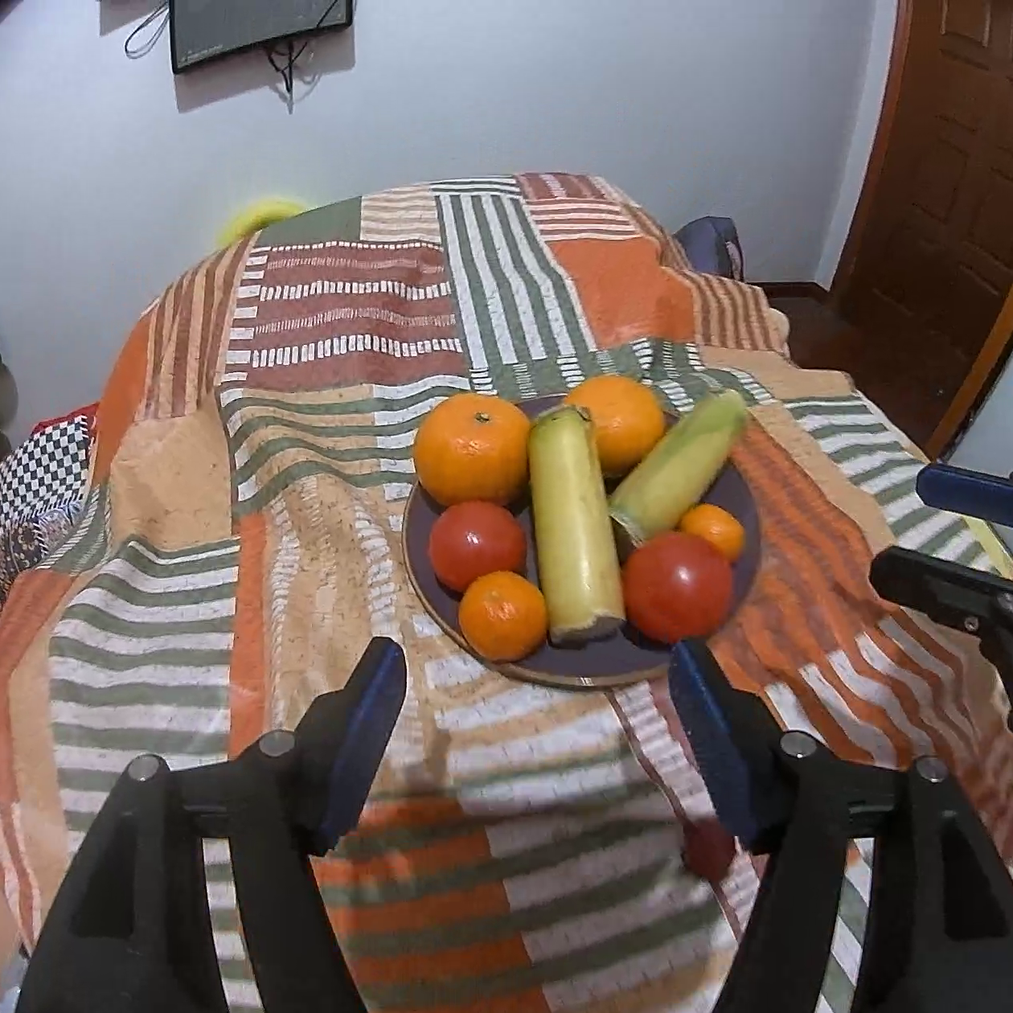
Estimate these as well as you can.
Operator: To approach the small tangerine @ (503,615) from the side away from the tomato @ (675,586), do I come in from the left or right, in the camera view?
Robot: left
Operator: If something is placed just left of the tomato @ (675,586) in the picture, is it on the side of the tomato @ (675,586) that faces the small tangerine @ (503,615)?
Robot: yes
